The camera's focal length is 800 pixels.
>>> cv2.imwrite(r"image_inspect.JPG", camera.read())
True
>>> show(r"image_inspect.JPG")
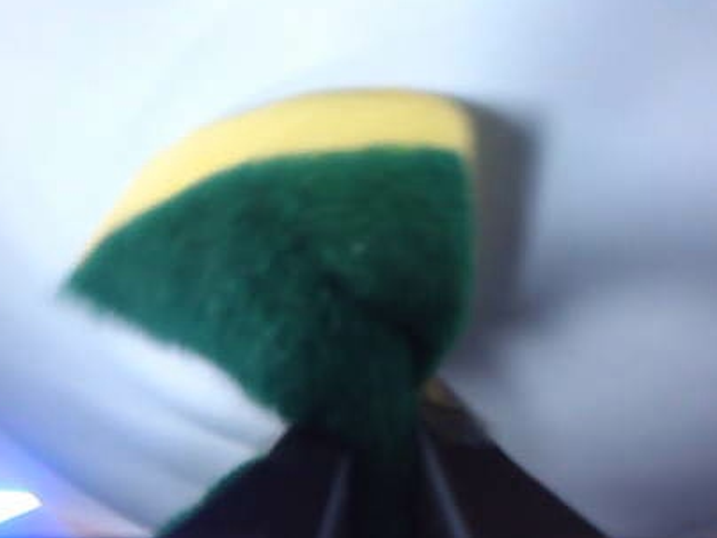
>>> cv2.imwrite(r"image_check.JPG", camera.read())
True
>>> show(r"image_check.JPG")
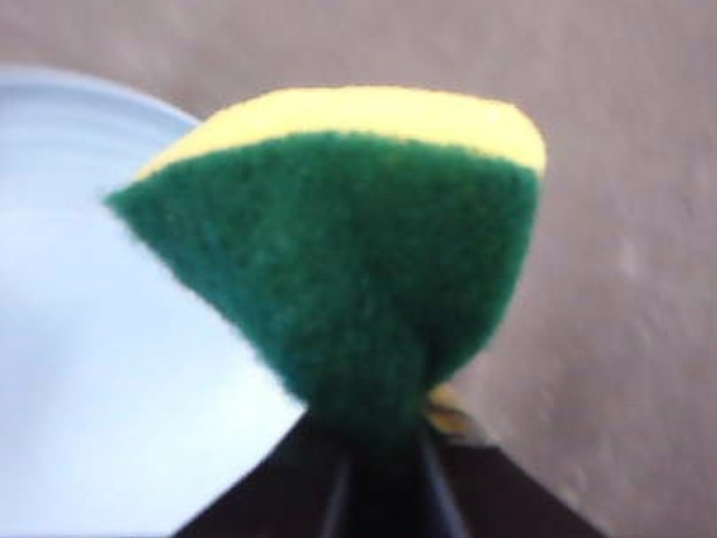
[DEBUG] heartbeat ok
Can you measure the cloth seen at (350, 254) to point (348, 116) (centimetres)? 2.1
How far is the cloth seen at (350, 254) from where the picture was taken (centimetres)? 10.4
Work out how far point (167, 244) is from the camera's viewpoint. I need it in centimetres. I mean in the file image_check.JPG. 11.4
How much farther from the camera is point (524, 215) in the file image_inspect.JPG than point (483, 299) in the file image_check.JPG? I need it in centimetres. 3.7
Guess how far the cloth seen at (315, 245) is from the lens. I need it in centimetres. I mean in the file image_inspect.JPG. 13.4
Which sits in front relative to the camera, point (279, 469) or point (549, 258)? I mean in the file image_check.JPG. point (279, 469)
